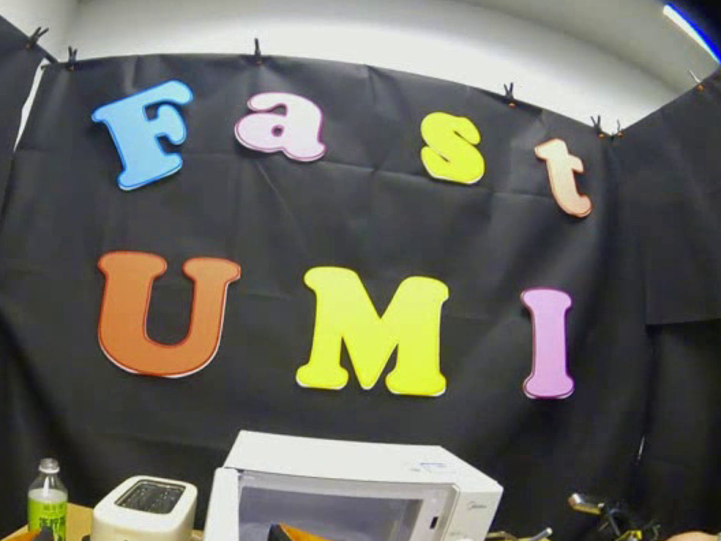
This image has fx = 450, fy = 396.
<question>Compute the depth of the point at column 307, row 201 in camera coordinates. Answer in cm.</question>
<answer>roughly 102.0 centimetres</answer>
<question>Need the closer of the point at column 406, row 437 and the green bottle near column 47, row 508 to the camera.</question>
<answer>the green bottle near column 47, row 508</answer>
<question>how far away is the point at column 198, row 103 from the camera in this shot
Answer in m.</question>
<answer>roughly 1.020 metres</answer>
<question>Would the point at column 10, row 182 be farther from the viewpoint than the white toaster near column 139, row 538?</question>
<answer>yes</answer>
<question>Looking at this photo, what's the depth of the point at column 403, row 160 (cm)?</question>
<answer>roughly 111.4 centimetres</answer>
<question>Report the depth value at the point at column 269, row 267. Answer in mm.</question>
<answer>roughly 951 millimetres</answer>
